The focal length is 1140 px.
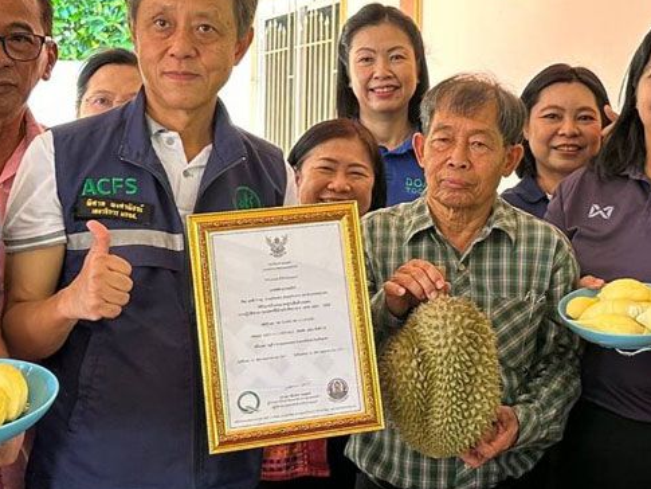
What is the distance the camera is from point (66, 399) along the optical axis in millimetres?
2299

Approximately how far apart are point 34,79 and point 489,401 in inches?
65.1

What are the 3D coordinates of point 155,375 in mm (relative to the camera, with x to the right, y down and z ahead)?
(-326, 254, 2266)

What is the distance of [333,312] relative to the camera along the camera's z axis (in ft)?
7.00

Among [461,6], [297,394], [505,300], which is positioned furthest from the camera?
[461,6]

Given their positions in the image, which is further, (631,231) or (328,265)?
(631,231)

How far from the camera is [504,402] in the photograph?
2371mm

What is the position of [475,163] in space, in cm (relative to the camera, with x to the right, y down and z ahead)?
(32, -17, 244)

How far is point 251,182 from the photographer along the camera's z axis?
2431mm

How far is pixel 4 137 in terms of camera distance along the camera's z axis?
311 cm

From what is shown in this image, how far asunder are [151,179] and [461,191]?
0.64 m

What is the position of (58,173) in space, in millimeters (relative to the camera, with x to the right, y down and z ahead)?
(-510, -136, 2286)

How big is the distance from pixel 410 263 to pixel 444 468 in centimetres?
45

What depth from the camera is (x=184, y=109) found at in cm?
234

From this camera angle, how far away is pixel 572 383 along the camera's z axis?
7.96 feet

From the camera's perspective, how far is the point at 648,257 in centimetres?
251

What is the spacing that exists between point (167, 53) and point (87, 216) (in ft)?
1.18

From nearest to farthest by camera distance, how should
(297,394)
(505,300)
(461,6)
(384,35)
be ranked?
(297,394) < (505,300) < (384,35) < (461,6)

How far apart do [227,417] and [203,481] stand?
30 cm

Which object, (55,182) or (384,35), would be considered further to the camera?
(384,35)

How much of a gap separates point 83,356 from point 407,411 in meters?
0.64

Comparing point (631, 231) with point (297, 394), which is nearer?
point (297, 394)

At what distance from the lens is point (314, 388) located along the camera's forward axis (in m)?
2.08
